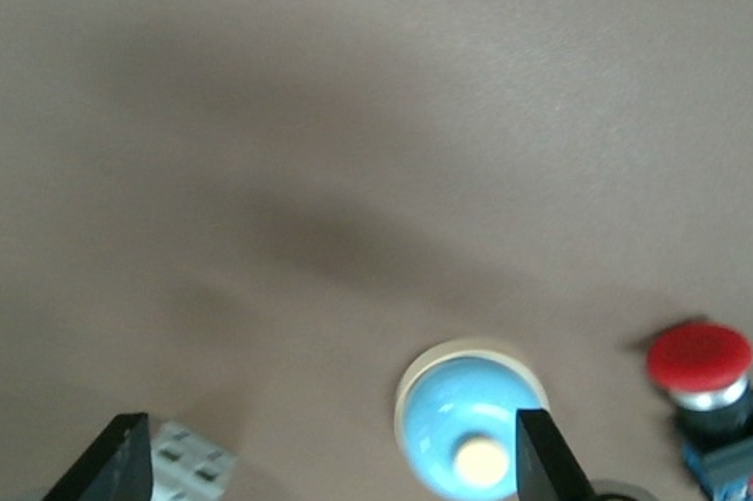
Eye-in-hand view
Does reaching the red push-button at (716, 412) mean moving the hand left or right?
right
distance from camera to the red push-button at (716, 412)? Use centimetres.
23.1
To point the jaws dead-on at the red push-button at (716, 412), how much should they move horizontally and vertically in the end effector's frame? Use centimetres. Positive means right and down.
(14.1, 2.9)
